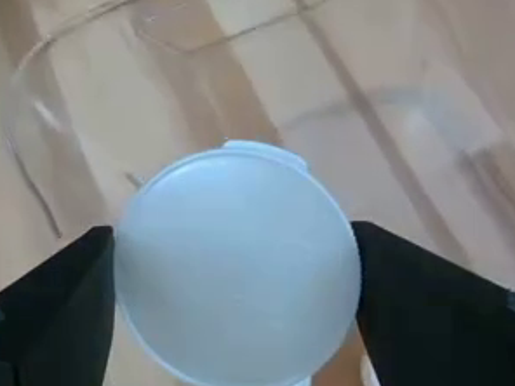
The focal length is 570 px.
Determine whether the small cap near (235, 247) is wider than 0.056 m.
No.
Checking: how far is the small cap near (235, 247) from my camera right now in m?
Approx. 0.100 m.
